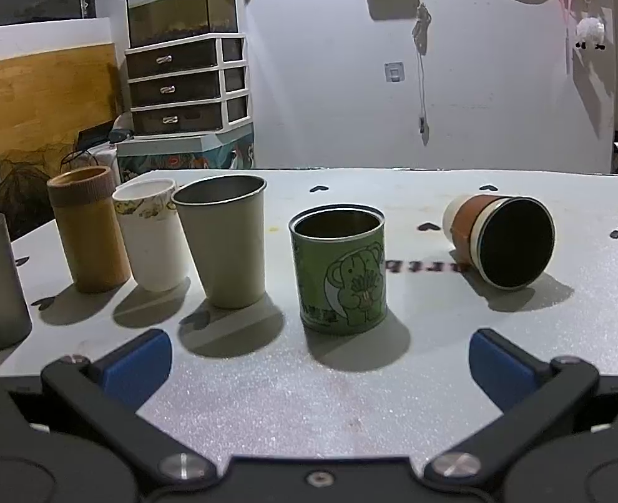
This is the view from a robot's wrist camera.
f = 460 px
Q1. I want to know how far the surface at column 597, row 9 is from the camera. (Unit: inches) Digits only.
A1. 37.2

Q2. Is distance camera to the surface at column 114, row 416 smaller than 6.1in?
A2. yes

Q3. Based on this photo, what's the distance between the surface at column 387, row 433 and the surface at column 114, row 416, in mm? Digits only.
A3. 217

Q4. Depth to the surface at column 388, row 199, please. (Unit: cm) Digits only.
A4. 62.4

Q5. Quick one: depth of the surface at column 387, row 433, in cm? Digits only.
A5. 25.5

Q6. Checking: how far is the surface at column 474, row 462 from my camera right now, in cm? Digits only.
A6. 5.8

